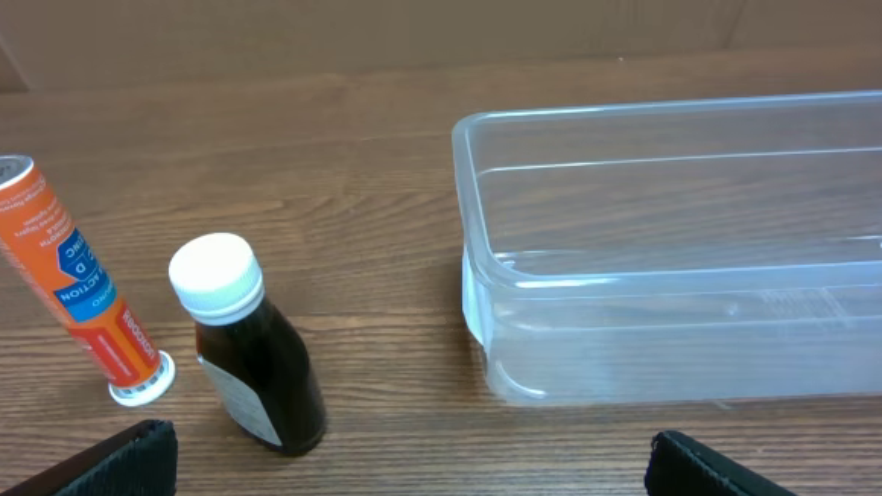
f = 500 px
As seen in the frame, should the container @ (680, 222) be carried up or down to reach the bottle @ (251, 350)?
Down
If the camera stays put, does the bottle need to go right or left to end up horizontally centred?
Right
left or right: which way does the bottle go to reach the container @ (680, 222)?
Right
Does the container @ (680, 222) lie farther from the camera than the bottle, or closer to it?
Farther
